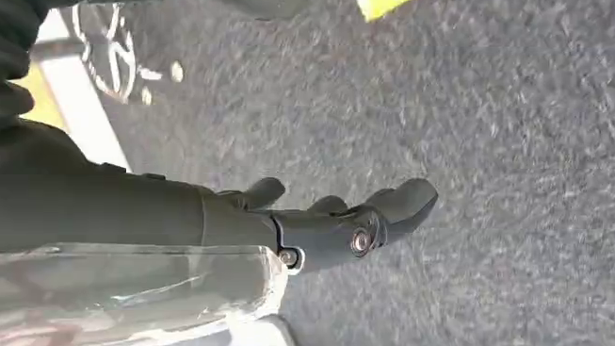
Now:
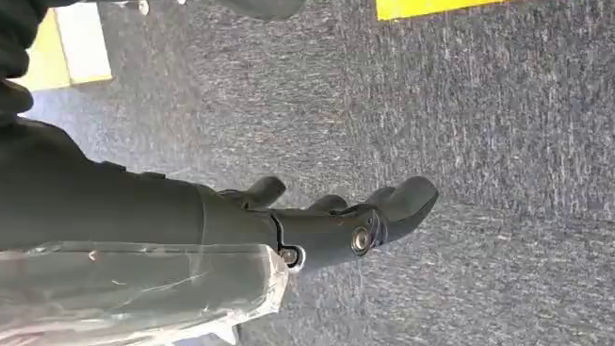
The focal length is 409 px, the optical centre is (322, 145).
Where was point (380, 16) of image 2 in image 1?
[368, 17]
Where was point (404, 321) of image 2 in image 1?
[496, 326]
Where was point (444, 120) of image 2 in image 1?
[464, 92]
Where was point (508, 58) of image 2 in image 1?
[507, 7]
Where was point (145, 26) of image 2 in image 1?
[152, 114]
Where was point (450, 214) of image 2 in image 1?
[505, 189]
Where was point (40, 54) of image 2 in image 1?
hidden
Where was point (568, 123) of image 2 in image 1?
[594, 46]
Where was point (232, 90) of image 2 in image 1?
[248, 145]
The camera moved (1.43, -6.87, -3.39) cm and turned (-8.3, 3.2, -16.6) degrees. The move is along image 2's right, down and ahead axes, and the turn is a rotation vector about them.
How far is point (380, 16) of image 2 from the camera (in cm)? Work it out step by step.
Match in image 1: (368, 17)
Lens distortion: small
Without the rotation = (368, 17) rotated by (8.3, -3.2, 16.6) degrees = (392, -33)
Disparity in y = -33 - 16 = -49 px
Pixels from centre = -33 - 145 = -178 px
Depth = (focal length * move down - pixels from centre * move ahead) / disparity = (409 * (-6.87) - (-178) * (-3.39)) / (-49) = (-2809.83 - 603.42) / (-49) = -3413.25 / (-49) = 69.7 cm
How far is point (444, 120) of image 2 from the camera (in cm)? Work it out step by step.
Match in image 1: (464, 92)
Lens distortion: small
Without the rotation = (464, 92) rotated by (8.3, -3.2, 16.6) degrees = (460, 73)
Disparity in y = 73 - 120 = -47 px
Pixels from centre = 73 - 145 = -72 px
Depth = (focal length * move down - pixels from centre * move ahead) / disparity = (409 * (-6.87) - (-72) * (-3.39)) / (-47) = (-2809.83 - 244.08) / (-47) = -3053.91 / (-47) = 65.0 cm
